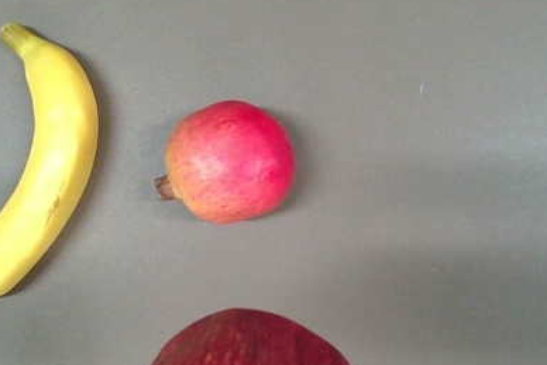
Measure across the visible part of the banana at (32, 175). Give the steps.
True size ≈ 16.4 cm
Endpoints: (14, 286), (55, 44)
Size in pixels = √((55 − 14)² + (286 − 44)²) = 245 px
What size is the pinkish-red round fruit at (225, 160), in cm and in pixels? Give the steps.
True size ≈ 7.5 cm
Endpoints: (171, 139), (289, 186)
Size in pixels = √((289 − 171)² + (186 − 139)²) = 127 px
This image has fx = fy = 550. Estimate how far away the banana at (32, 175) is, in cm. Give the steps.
Depth = focal length × true size ÷ size in pixels = 550 × 16.4 ÷ 245 = 36.8 cm
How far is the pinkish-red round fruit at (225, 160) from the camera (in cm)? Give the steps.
Depth = focal length × true size ÷ size in pixels = 550 × 7.5 ÷ 127 = 32.5 cm
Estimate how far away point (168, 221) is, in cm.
38.7
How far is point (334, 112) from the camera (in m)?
0.37
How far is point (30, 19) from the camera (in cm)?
37.3
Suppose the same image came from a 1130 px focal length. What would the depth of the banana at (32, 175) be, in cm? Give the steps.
Depth = focal length × true size ÷ size in pixels = 1130 × 16.4 ÷ 245 = 75.6 cm
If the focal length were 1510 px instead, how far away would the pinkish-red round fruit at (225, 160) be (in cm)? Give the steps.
Depth = focal length × true size ÷ size in pixels = 1510 × 7.5 ÷ 127 = 89.2 cm
